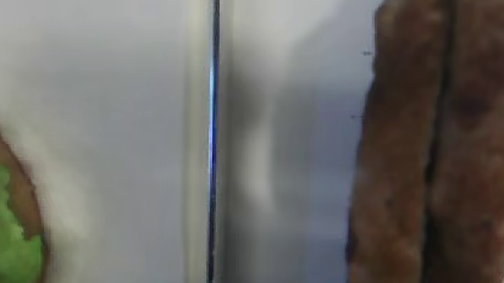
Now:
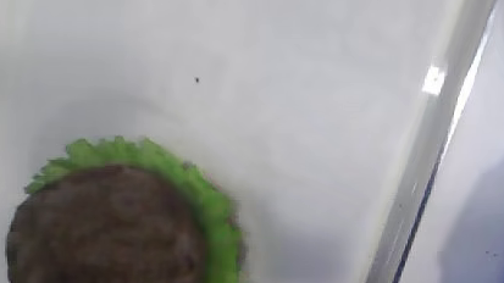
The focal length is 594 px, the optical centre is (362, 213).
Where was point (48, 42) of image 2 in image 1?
out of view
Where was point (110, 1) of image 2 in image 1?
out of view
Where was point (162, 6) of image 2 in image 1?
out of view
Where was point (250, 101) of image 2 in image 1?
out of view
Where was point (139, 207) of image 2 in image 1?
out of view
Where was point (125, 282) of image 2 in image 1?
out of view
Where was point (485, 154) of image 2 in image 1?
out of view
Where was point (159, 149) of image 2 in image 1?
out of view
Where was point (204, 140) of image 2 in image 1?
out of view
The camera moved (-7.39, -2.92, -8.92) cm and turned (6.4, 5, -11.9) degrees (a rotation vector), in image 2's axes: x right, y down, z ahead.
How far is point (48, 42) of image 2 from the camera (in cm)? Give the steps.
Match in image 1: out of view, so can't triangulate
Estimated depth ≈ 30.2 cm
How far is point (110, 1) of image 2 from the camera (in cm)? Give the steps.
Match in image 1: out of view, so can't triangulate
Estimated depth ≈ 29.4 cm
